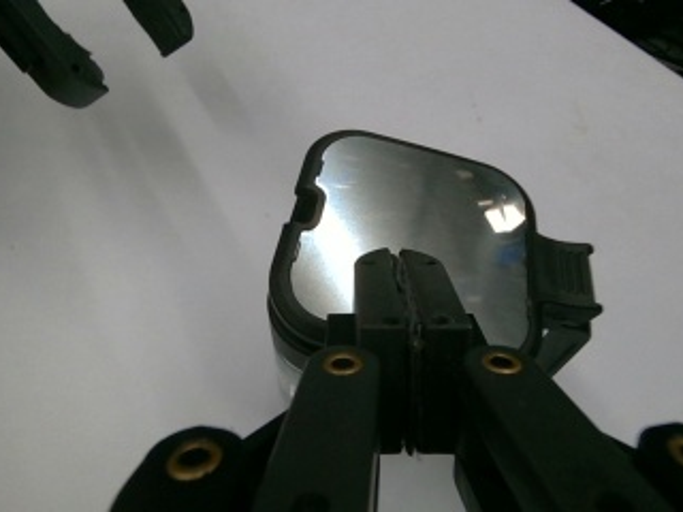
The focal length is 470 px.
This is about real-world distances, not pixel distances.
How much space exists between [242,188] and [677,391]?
0.237 m

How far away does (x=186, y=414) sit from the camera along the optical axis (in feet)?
0.614

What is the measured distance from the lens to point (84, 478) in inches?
6.76

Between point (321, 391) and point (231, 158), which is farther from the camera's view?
point (231, 158)

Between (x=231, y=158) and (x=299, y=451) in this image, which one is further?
(x=231, y=158)

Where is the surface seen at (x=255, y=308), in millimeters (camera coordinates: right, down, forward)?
(-40, 24, 216)

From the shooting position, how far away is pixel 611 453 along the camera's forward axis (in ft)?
0.173

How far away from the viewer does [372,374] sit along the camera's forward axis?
0.069 metres

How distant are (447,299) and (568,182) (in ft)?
0.763

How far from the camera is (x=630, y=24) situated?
1.567 m

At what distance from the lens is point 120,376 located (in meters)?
0.193

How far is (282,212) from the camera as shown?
247mm

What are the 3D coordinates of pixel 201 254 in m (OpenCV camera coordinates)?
(-0.068, -0.001, 0.229)

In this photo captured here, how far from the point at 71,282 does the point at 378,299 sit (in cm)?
18.1

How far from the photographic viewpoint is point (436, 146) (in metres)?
0.285

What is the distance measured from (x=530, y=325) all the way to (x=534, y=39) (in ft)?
1.093

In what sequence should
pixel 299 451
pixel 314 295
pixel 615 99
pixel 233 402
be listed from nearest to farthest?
pixel 299 451 < pixel 314 295 < pixel 233 402 < pixel 615 99

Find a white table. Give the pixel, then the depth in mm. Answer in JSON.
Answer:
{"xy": [118, 265], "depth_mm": 220}
